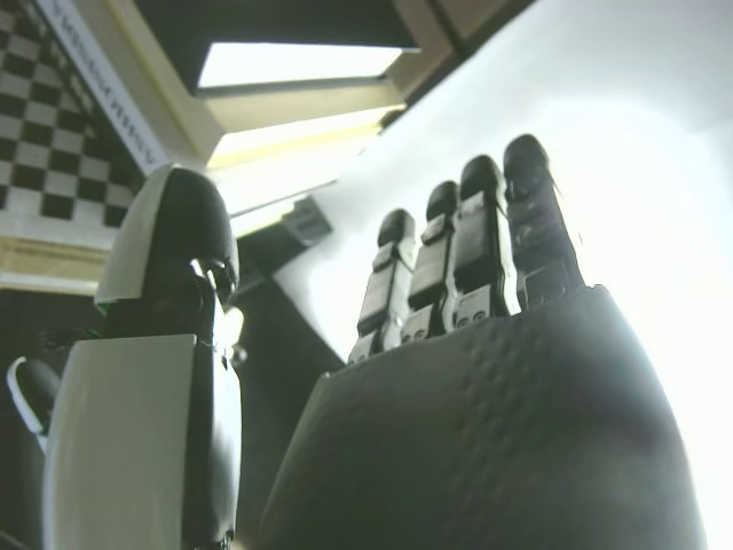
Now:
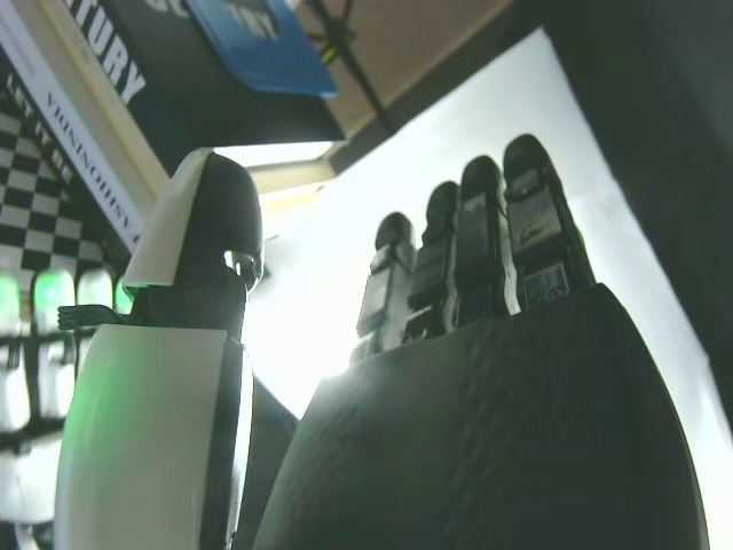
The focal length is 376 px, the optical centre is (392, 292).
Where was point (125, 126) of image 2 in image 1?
[138, 31]
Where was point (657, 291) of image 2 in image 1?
out of view
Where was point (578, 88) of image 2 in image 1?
out of view
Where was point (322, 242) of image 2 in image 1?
[387, 192]
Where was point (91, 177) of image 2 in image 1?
[107, 102]
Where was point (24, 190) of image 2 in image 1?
[43, 125]
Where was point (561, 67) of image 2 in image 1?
out of view
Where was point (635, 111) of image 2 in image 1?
out of view
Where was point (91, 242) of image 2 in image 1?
[120, 185]
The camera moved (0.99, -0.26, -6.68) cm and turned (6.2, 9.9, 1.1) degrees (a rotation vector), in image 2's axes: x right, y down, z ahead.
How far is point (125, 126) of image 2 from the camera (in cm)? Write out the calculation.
In image 1: (138, 31)
Lens distortion: small
Without the rotation = (138, 31) rotated by (-6.2, -9.9, -1.1) degrees = (48, 61)
Shift in x = 48 - 125 = -77 px
Pixels from centre = 48 - 392 = -344 px
Depth = (focal length * move right - pixels from centre * move ahead) / shift = (376 * 0.99 - (-344) * (-6.68)) / (-77) = (372.24 - 2297.92) / (-77) = -1925.68 / (-77) = 25.0 cm
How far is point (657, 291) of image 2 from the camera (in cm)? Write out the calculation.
In image 1: out of view, so can't triangulate
Depth by eye ≈ 45.6 cm
